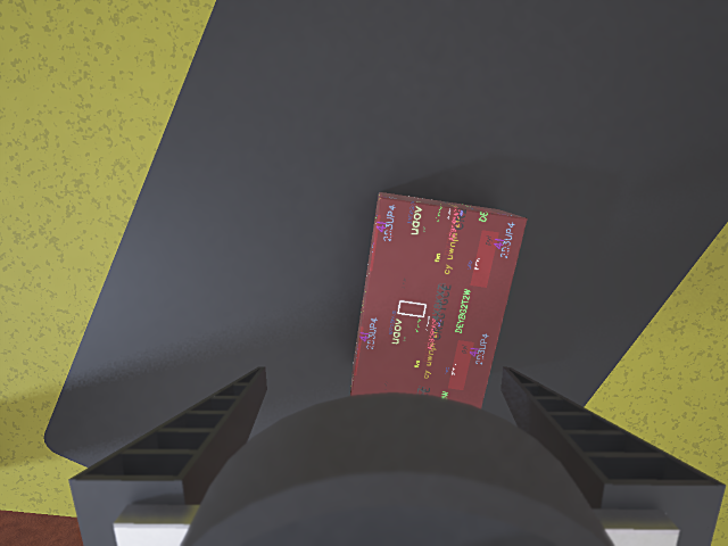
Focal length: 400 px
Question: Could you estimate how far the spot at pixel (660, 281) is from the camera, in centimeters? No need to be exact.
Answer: 29

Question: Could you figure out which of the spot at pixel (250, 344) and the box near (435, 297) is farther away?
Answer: spot at pixel (250, 344)

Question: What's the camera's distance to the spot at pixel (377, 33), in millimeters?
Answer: 251

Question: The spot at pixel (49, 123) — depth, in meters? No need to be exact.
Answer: 0.27

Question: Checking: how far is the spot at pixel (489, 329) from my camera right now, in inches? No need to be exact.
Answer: 9

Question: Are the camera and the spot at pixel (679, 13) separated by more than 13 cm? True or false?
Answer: True

